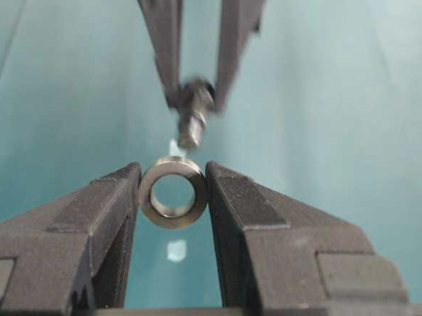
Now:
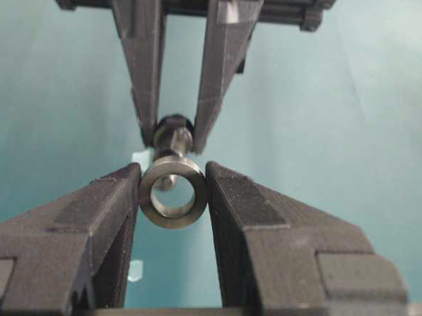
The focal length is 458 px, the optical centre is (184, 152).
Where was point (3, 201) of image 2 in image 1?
[45, 198]
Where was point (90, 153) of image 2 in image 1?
[124, 147]
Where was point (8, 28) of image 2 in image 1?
[38, 31]
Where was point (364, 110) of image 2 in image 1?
[392, 88]
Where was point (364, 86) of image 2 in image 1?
[392, 63]
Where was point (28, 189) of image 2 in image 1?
[68, 186]
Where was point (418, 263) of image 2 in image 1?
out of view
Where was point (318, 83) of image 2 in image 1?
[344, 63]
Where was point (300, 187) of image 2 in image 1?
[328, 169]
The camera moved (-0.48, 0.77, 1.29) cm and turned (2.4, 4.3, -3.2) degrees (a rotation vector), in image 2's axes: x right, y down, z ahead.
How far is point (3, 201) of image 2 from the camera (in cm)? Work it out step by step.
Same point in image 1: (45, 198)
Lens distortion: small
Without the rotation = (45, 198) rotated by (-2.4, -4.3, 3.2) degrees = (3, 210)
Disparity in y = 210 − 201 = 9 px, too small to triangulate
Estimated depth ≈ 31.1 cm
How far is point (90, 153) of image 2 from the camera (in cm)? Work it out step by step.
Same point in image 1: (124, 147)
Lens distortion: small
Without the rotation = (124, 147) rotated by (-2.4, -4.3, 3.2) degrees = (88, 162)
Disparity in y = 162 − 153 = 9 px, too small to triangulate
Estimated depth ≈ 34.6 cm
